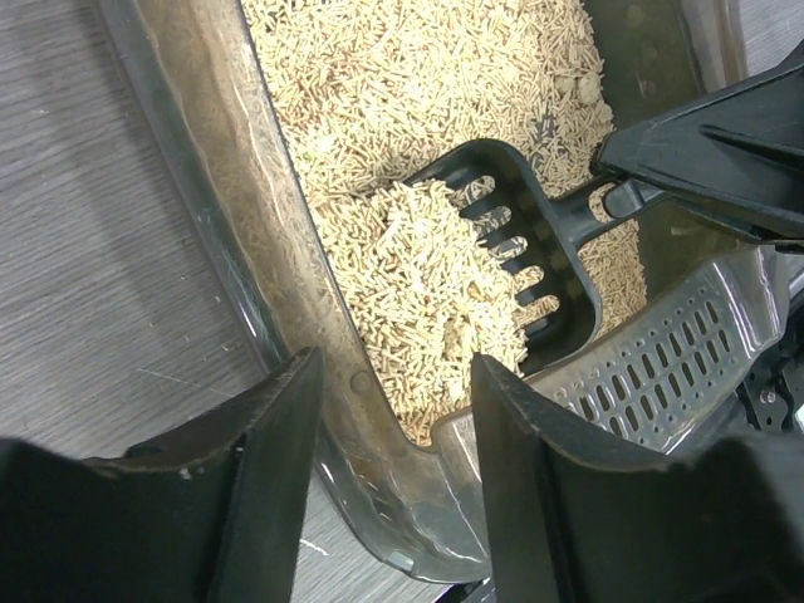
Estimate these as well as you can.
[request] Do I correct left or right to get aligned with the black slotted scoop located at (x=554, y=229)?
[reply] right
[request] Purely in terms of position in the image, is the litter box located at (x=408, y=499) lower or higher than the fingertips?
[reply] lower
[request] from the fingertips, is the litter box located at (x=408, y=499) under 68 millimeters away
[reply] yep
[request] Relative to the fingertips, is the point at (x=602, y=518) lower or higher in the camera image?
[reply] lower
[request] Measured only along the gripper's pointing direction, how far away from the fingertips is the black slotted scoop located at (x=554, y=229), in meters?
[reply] 0.07 meters
